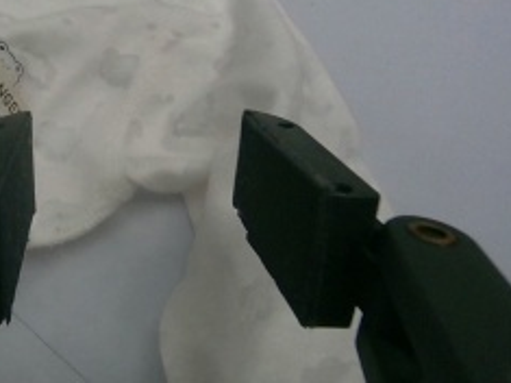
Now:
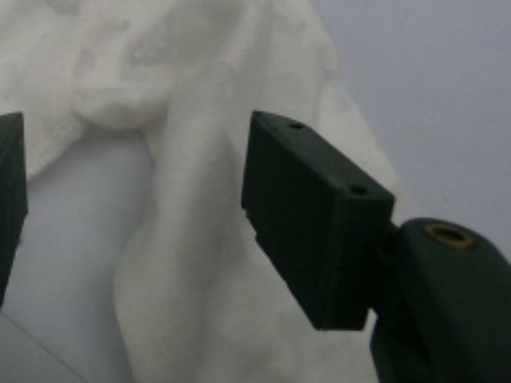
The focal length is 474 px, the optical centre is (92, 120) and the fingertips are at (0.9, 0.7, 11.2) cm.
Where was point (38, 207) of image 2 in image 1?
[90, 259]
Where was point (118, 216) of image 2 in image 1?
[162, 272]
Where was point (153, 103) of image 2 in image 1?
[195, 172]
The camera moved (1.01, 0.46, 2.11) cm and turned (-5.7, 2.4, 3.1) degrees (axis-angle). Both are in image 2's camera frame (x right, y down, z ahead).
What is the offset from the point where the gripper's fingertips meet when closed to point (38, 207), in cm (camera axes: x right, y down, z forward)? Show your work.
Match in image 1: (90, 259)
Lens distortion: small
Without the rotation = (90, 259) rotated by (5.7, -2.4, -3.1) degrees = (77, 210)
Disparity in x = 77 - 38 = 39 px
Pixels from centre = 77 - 92 = -15 px
Depth = (focal length · move right - pixels from centre · move ahead) / disparity = (474 · 1.01 - (-15) · 2.11) / 39 = (478.74 - (-31.65)) / 39 = 510.39 / 39 = 13.1 cm
Right of the camera = (x - centre x) · depth / focal length = (38 - 92) · 13.1 / 474 = -1.5 cm
Down from the camera = (y - centre y) · depth / focal length = (207 - 120) · 13.1 / 474 = 2.4 cm
Offset = (right, down, depth) - fingertips = (-1.5, 2.4, 13.1) - (0.9, 0.7, 11.2) = (-2.4, 1.7, 1.9) cm
Would the fingertips close on that exact spot? no
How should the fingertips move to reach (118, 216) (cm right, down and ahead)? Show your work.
Match in image 1: (162, 272)
Lens distortion: small
Without the rotation = (162, 272) rotated by (5.7, -2.4, -3.1) degrees = (147, 217)
Disparity in x = 147 - 118 = 29 px
Pixels from centre = 147 - 92 = 55 px
Depth = (focal length · move right - pixels from centre · move ahead) / disparity = (474 · 1.01 - 55 · 2.11) / 29 = (478.74 - 116.05) / 29 = 362.69 / 29 = 12.5 cm
Right of the camera = (x - centre x) · depth / focal length = (118 - 92) · 12.5 / 474 = 0.7 cm
Down from the camera = (y - centre y) · depth / focal length = (216 - 120) · 12.5 / 474 = 2.5 cm
Offset = (right, down, depth) - fingertips = (0.7, 2.5, 12.5) - (0.9, 0.7, 11.2) = (-0.2, 1.8, 1.3) cm
Would the fingertips close on that exact spot? no
